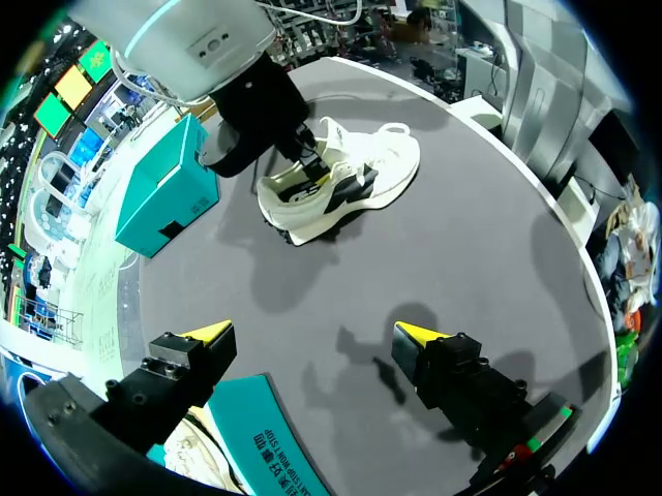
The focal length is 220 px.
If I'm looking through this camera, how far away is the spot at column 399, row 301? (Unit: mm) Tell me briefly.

Roughly 290 mm.

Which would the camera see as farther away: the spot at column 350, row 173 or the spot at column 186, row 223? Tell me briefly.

That would be the spot at column 186, row 223.

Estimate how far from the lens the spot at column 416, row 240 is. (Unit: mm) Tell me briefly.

Close to 317 mm.

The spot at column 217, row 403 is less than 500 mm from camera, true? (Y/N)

Y

